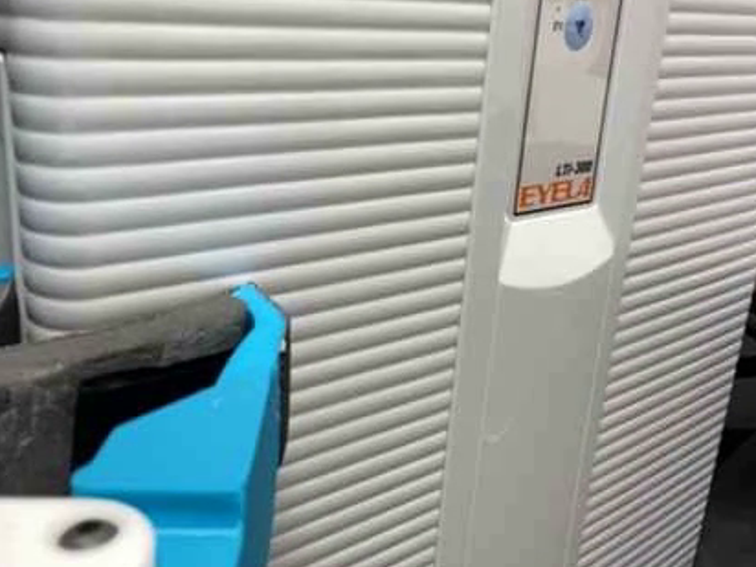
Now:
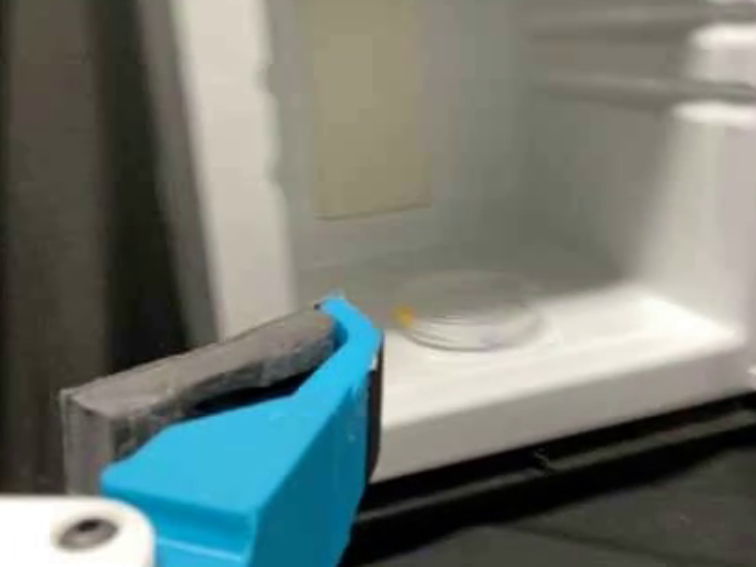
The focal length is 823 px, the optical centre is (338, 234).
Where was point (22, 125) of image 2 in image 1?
out of view
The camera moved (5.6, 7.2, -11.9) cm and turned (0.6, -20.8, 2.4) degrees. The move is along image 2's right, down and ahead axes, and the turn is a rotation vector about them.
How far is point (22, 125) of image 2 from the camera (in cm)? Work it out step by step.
Same point in image 1: out of view, so can't triangulate
Depth by eye: about 56.7 cm
